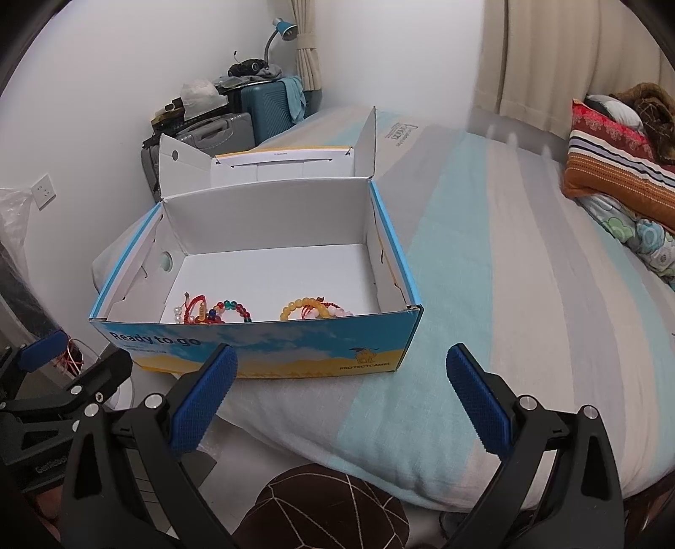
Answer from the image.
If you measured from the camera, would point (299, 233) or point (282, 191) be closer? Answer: point (282, 191)
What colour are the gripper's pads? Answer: The gripper's pads are blue.
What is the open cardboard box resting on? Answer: The bed
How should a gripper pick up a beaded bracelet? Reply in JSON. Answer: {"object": "beaded bracelet", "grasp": "pinch a few beads from above", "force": "gentle", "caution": "lift slowly and avoid pulling on the string"}
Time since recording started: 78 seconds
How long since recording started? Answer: 78 seconds
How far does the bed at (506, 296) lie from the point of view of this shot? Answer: 344 millimetres
